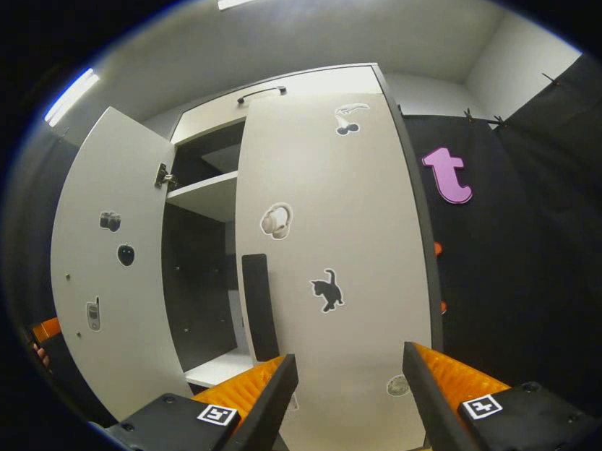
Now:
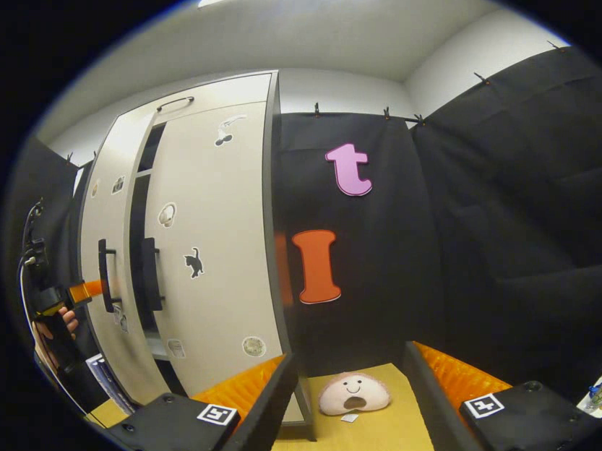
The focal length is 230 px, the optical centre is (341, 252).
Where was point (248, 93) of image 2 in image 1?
[354, 83]
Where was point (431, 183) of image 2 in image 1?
[524, 189]
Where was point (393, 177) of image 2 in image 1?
[490, 183]
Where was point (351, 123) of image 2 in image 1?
[437, 126]
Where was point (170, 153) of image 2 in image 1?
[269, 148]
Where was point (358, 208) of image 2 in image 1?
[461, 217]
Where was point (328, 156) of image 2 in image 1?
[425, 161]
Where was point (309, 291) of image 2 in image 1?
hidden
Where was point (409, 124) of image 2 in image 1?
[492, 126]
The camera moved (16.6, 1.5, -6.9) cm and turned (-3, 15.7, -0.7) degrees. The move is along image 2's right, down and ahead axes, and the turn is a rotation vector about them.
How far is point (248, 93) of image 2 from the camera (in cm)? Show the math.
In image 1: (354, 83)
Lens distortion: too large to triangulate
Depth by eye ≈ 41.0 cm
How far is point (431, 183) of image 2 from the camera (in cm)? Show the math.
In image 1: (524, 189)
Lens distortion: too large to triangulate
Depth by eye ≈ 101.6 cm
